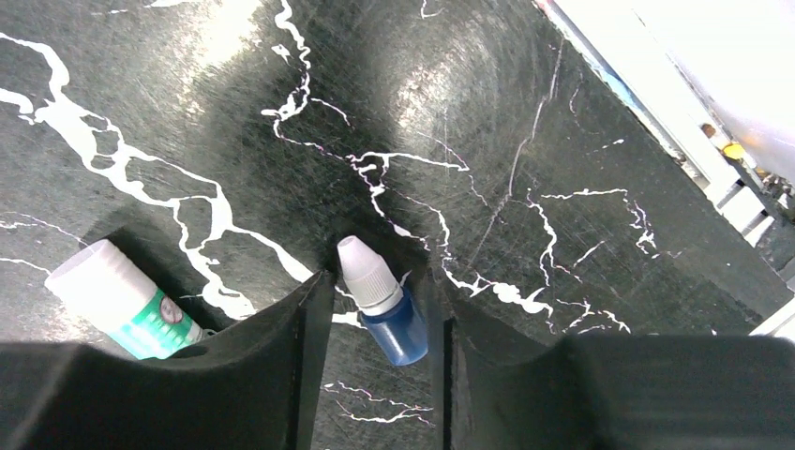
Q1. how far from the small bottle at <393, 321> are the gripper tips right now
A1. 17 mm

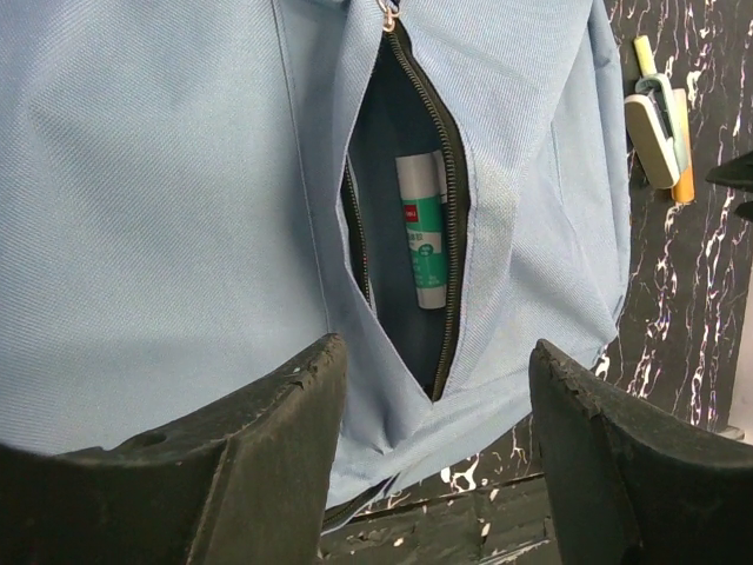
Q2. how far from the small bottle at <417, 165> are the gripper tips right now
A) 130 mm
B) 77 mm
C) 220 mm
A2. A) 130 mm

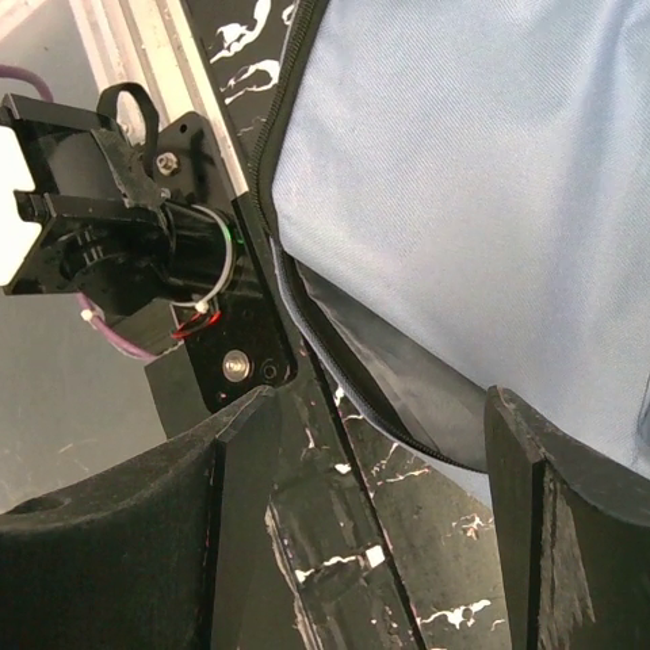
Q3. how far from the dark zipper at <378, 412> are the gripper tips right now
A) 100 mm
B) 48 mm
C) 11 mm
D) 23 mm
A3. A) 100 mm

